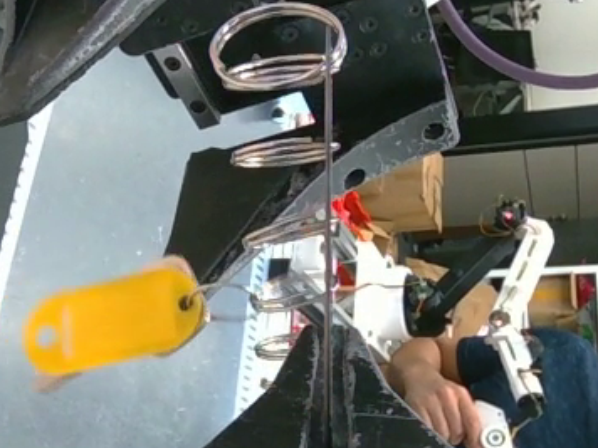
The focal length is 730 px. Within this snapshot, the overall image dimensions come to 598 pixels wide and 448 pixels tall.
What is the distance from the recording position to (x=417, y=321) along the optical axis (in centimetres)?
106.1

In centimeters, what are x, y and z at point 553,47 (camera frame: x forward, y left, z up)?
(472.5, -168.3, 116.3)

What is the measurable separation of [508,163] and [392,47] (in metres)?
4.33

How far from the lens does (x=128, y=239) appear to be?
57.7 centimetres

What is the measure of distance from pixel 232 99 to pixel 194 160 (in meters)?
0.03

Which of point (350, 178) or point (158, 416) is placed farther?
point (350, 178)

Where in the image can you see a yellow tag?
(110, 319)

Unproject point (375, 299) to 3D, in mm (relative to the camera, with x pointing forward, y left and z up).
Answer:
(1060, -113, -111)

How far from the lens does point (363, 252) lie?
107.7cm

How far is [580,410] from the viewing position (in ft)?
3.46

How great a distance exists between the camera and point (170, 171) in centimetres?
64.4

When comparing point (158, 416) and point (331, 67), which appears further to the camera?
point (331, 67)

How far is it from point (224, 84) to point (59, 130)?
273 millimetres

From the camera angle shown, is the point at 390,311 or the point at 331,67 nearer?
the point at 331,67

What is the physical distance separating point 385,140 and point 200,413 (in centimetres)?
16.4

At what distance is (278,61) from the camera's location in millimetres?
248

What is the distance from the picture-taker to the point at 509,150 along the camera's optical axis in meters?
4.34

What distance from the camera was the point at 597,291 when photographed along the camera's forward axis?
3697 millimetres
